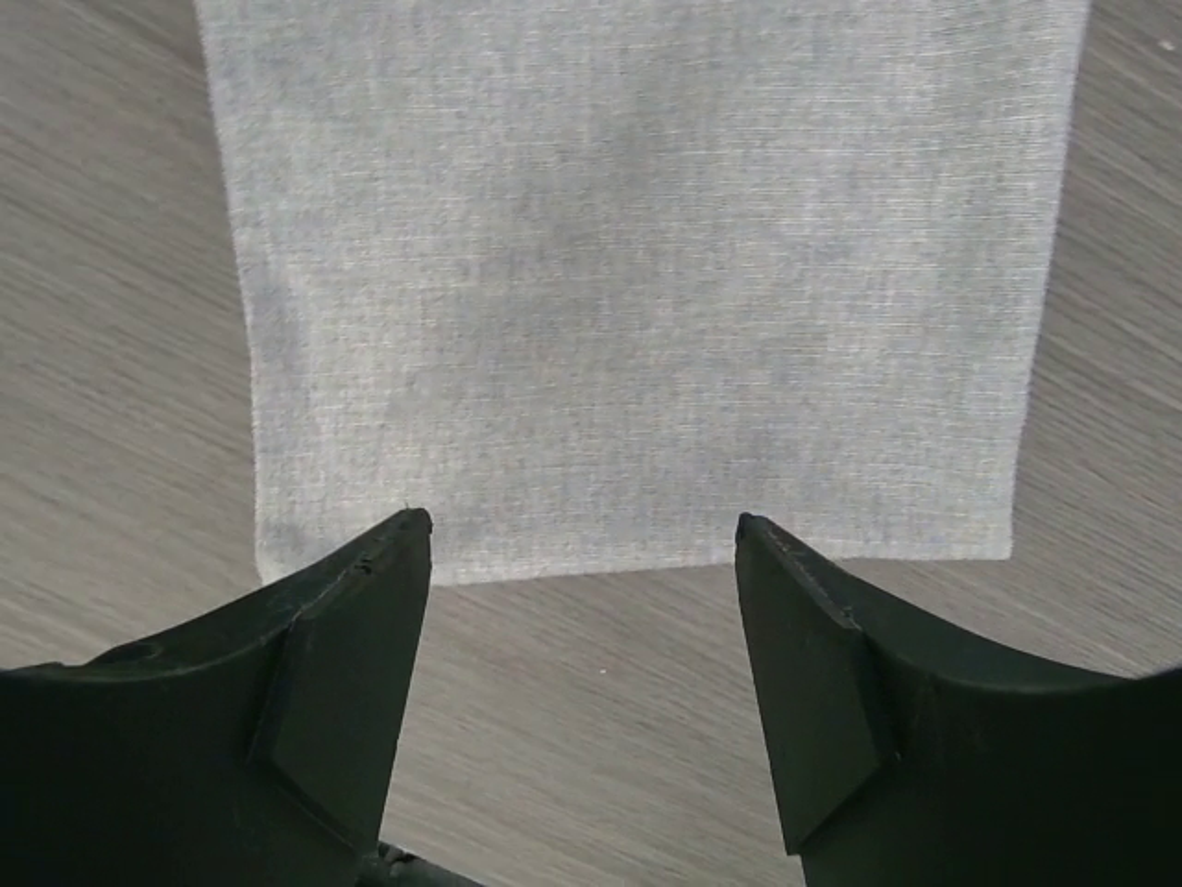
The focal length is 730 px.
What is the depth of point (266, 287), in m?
0.23
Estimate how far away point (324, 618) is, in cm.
9.1
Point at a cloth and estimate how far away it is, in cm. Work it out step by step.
Location: (614, 276)
Opposite edges: (242, 291), (1042, 291)
Size in pixels = 1042 − 242 = 800 px
Real size ≈ 25.8 cm
Distance from the camera = focal length × real size ÷ size in pixels = 730 × 25.8 ÷ 800 = 23.5 cm
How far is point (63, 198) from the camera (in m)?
0.22
